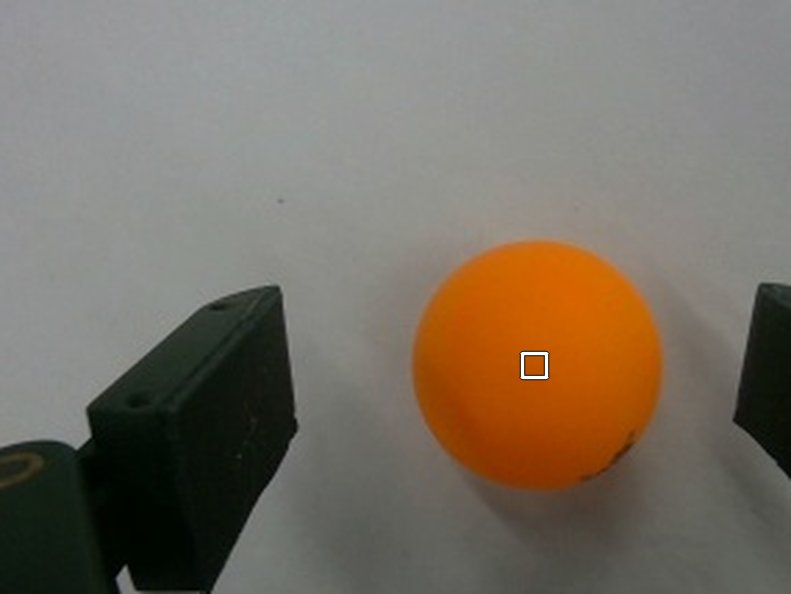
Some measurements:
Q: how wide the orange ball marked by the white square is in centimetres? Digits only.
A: 3.8
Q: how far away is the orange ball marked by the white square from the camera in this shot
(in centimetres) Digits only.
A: 8.6
